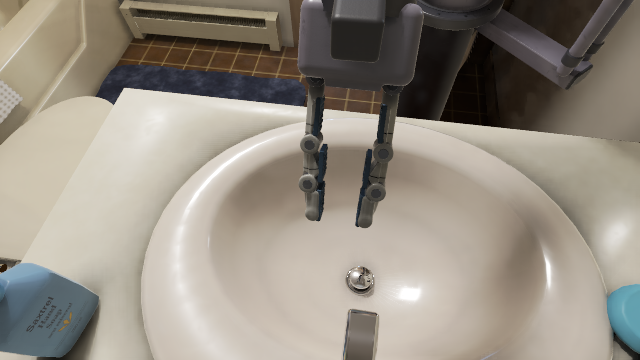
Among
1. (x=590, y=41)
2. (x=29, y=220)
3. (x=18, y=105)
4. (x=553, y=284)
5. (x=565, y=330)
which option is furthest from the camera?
(x=18, y=105)

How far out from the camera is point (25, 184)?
0.979 m

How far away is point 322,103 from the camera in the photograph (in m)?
0.276

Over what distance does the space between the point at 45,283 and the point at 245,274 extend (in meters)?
0.236

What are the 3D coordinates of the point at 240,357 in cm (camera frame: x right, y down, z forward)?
(-8.7, 19.4, 40.3)

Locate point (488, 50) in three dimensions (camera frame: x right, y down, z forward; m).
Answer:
(0.777, -0.597, 1.699)

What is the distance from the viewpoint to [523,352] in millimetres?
398

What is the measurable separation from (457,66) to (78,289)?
67.5cm

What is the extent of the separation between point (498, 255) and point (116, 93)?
1.772m

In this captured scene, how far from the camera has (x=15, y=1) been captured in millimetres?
1769

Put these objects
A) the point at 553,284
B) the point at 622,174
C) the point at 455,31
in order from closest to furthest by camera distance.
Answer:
1. the point at 553,284
2. the point at 622,174
3. the point at 455,31

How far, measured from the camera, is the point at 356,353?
1.177 ft

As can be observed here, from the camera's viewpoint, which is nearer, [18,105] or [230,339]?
[230,339]

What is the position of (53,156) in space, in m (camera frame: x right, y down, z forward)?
(-0.741, -0.065, 1.024)

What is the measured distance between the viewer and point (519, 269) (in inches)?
18.91

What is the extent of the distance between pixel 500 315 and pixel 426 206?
0.606ft

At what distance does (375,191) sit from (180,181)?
353 mm

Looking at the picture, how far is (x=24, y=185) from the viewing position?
97.7 cm

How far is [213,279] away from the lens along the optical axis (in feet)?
1.482

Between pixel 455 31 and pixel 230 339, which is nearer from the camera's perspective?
pixel 230 339

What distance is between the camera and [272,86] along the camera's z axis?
5.622ft

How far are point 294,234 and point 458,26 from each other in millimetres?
412

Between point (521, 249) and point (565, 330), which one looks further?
point (521, 249)
